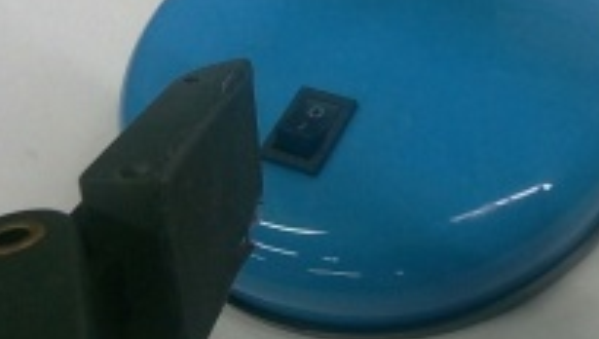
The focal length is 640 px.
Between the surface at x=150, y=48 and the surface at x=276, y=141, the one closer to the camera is the surface at x=276, y=141.
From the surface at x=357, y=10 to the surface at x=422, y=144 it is 1.8 inches.
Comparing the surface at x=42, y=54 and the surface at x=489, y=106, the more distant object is the surface at x=42, y=54.
